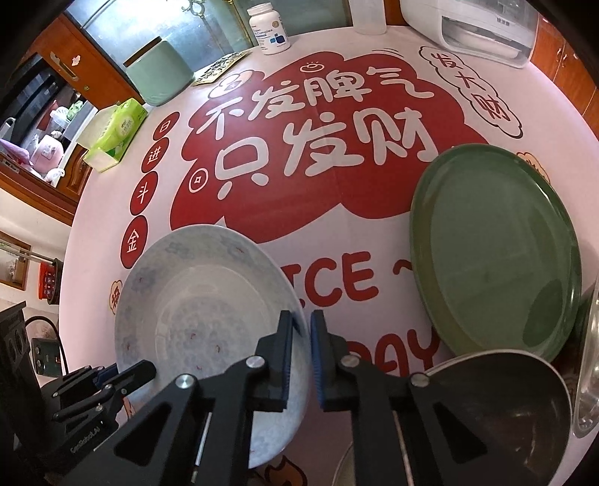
Find the green plate. Give the pixel, then the depth in centimetres. Return JSON. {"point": [493, 254], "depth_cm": 11.7}
